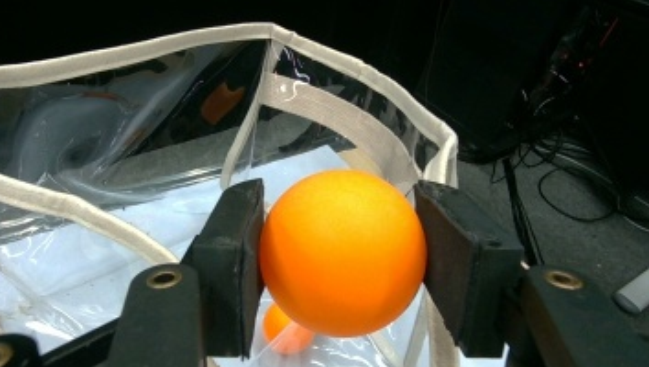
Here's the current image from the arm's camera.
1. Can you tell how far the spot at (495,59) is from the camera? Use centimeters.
approx. 136.1 centimeters
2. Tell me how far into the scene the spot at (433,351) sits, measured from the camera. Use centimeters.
approx. 14.2 centimeters
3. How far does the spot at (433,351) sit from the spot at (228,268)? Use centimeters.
approx. 10.1 centimeters
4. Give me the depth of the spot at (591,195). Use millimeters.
approx. 1522 millimeters
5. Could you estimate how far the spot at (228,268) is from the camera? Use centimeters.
approx. 7.1 centimeters
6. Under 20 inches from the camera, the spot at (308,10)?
no
